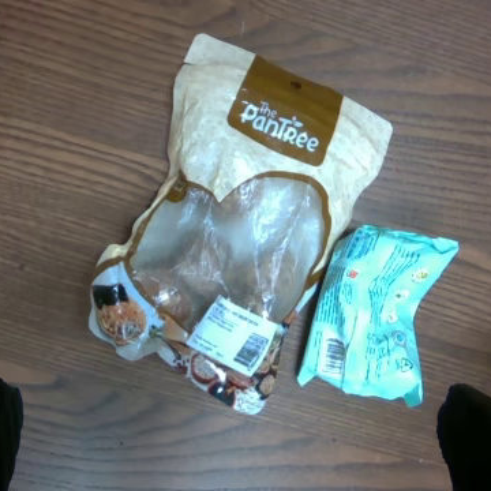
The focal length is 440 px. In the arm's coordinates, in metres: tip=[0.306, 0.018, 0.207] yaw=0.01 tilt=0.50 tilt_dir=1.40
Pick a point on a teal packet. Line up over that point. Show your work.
Teal packet: pixel (386, 266)
Spot straight below the gripper: (196, 311)
Gap right in the image ~ 0.123 m
Gap up in the image ~ 0.029 m
Image right, in the arm's axes = (cos(yaw), sin(yaw)) = (cos(0.01), sin(0.01)) = (1.000, 0.010)
Image up, in the arm's axes = (-sin(yaw), cos(yaw)) = (-0.010, 1.000)
Move = gap right * image right + gap up * image up = 0.123 * (1.000, 0.010) + 0.029 * (-0.010, 1.000) = (0.123, 0.030) m
Target = tip + move = (0.306, 0.018) + (0.123, 0.030) = (0.429, 0.048) m
Length of the move = sqrt(0.123**2 + 0.030**2) = 0.127 m
Lined up to begin with (within 0.02 m)? 0.127 >= 0.02, so no
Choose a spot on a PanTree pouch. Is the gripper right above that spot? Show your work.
PanTree pouch: pixel (202, 287)
Spot straight below the gripper: (196, 311)
Gap right in the image ~ 0.004 m
Gap up in the image ~ 0.016 m
Image right, in the arm's axes = (cos(yaw), sin(yaw)) = (cos(0.01), sin(0.01)) = (1.000, 0.010)
Image up, in the arm's axes = (-sin(yaw), cos(yaw)) = (-0.010, 1.000)
Move = gap right * image right + gap up * image up = 0.004 * (1.000, 0.010) + 0.016 * (-0.010, 1.000) = (0.004, 0.016) m
Target = tip + move = (0.306, 0.018) + (0.004, 0.016) = (0.310, 0.034) m
Length of the move = sqrt(0.004**2 + 0.016**2) = 0.016 m
Lined up (within 0.02 m)? 0.016 < 0.02, so yes
